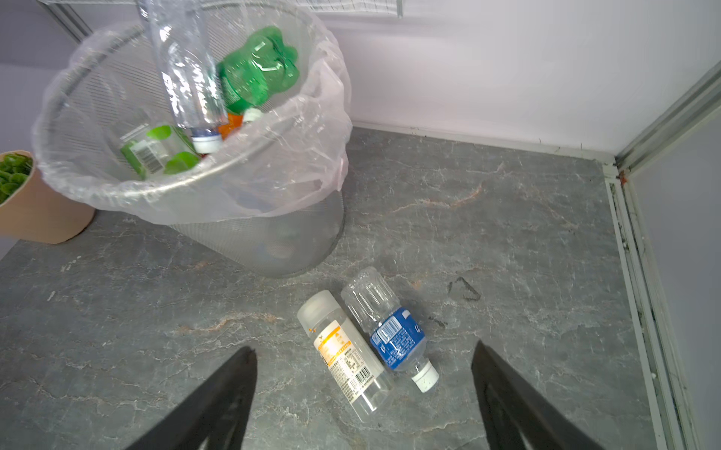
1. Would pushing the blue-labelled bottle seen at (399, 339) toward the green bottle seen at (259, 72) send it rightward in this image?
no
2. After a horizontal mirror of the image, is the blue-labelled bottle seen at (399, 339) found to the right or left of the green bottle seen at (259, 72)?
left
